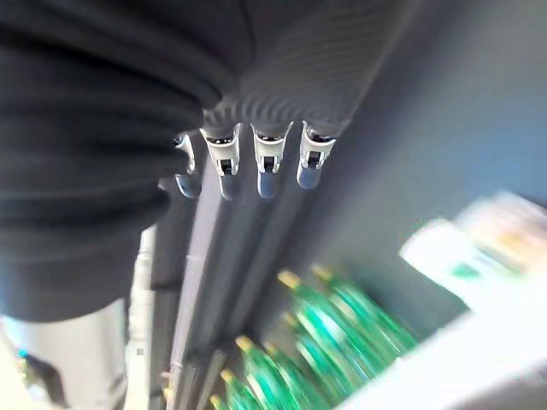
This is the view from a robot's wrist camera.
- point 312,83 depth value: 7.7 cm
- est. distance point 147,114 to point 312,83: 4.8 cm
- depth reading for point 118,329: 6.8 cm
- camera-to-point 238,55 distance: 6.1 cm
- point 147,114 camera depth: 5.4 cm
- point 165,193 z-depth: 6.8 cm
- range to point 342,36: 6.2 cm
